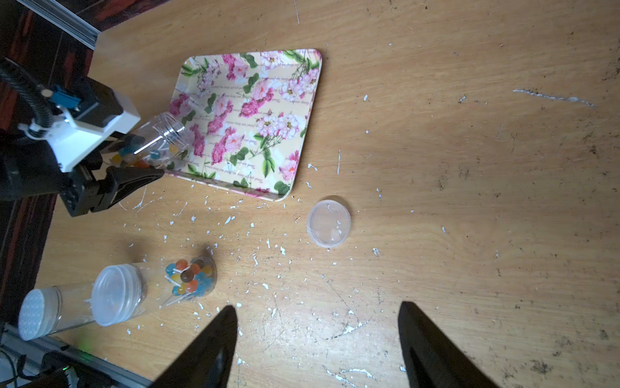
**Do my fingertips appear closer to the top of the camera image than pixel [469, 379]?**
Yes.

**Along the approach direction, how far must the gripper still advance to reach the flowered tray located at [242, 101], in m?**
About 0.321 metres along the axis.

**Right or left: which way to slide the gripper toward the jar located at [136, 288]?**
Left, I think.

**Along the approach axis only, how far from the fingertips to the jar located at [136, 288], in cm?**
9.6 centimetres ahead.

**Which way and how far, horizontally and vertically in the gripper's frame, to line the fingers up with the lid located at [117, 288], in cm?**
The sideways and vertical offset from the gripper's axis to the lid located at [117, 288] is 20.4 centimetres to the left and 9.4 centimetres down.

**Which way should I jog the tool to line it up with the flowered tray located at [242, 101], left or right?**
Left, judging by the image.

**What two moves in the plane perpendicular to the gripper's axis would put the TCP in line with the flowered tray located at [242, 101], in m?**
Shift 0.122 metres to the left and 0.053 metres up.

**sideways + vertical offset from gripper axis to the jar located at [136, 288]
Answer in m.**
Aligning the claw with the jar located at [136, 288] in the gripper frame takes 0.187 metres to the left and 0.098 metres down.

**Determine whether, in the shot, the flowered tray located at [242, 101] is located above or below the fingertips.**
The flowered tray located at [242, 101] appears above the fingertips in the shot.

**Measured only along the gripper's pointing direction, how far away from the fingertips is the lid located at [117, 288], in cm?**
9.3 centimetres ahead.

